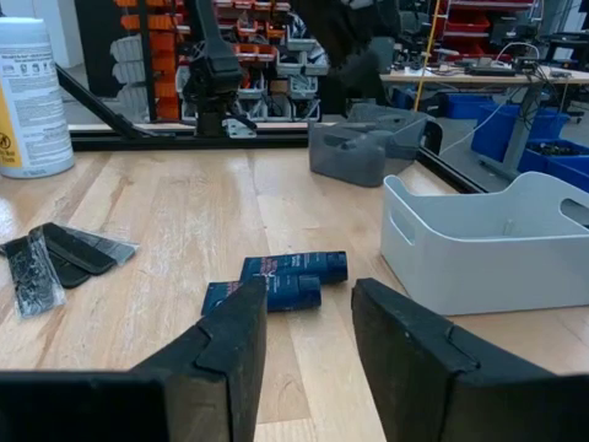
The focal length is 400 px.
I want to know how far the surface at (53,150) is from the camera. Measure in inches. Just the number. 22
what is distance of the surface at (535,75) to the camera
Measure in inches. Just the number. 97
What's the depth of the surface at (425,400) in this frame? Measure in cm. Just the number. 7
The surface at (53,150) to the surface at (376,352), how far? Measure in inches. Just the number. 25
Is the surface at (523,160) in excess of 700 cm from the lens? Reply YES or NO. NO
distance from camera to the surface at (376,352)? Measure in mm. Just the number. 87
